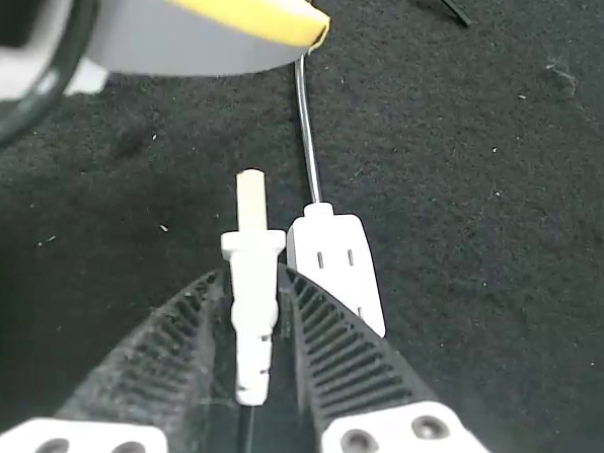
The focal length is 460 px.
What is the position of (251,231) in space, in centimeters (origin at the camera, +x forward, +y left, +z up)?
(11.8, 1.3, -0.1)

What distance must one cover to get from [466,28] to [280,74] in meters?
0.113

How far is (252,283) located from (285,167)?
0.096 meters

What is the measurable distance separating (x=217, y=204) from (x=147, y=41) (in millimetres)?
119

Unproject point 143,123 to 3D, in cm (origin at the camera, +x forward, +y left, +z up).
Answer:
(19.2, 6.7, 4.4)

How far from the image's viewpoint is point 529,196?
228 mm

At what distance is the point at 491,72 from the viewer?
9.74 inches

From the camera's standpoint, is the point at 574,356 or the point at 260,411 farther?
the point at 574,356

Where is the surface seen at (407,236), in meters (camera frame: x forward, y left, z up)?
(0.205, -0.047, -0.004)

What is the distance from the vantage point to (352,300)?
0.171 metres

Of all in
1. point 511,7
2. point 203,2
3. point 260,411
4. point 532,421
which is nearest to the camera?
point 203,2

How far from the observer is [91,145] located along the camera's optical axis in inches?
7.24

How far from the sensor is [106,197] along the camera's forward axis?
0.179 m

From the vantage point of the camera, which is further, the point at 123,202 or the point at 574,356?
the point at 574,356

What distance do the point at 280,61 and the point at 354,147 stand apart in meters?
0.115

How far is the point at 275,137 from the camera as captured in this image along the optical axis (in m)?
0.205

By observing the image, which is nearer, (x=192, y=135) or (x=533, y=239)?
(x=192, y=135)

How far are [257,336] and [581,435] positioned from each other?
164 millimetres

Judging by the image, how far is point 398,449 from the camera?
0.072m

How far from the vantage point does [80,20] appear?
2.52 inches

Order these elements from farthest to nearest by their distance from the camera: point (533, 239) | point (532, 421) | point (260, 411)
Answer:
point (533, 239)
point (532, 421)
point (260, 411)

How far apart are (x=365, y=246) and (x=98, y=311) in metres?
0.102

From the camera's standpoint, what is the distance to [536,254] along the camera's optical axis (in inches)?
8.61
